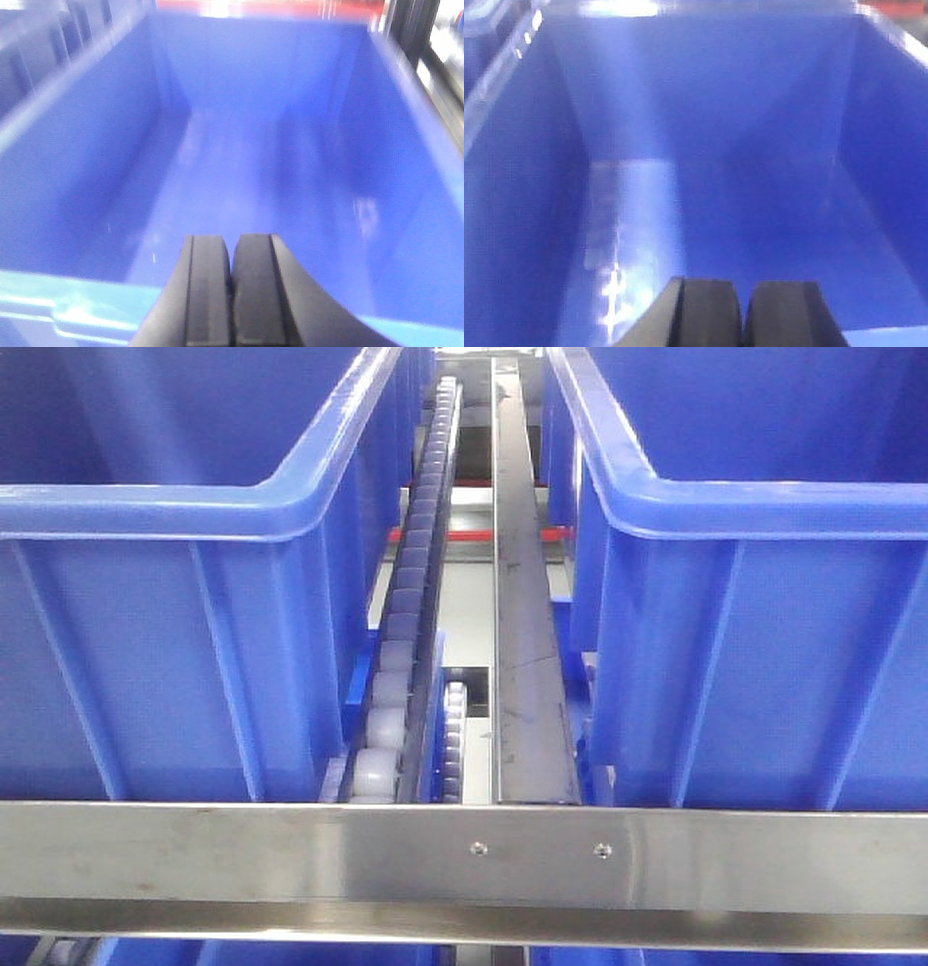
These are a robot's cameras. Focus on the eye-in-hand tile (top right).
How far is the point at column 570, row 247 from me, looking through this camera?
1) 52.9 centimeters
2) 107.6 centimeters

1

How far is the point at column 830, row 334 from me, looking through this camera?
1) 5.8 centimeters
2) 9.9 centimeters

2

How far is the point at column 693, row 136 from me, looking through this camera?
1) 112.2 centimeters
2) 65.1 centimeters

2

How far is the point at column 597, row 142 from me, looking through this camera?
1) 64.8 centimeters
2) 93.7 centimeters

1

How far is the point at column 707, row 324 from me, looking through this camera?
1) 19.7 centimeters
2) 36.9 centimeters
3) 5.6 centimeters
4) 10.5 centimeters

4

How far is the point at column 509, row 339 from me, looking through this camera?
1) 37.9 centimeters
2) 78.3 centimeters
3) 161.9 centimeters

1

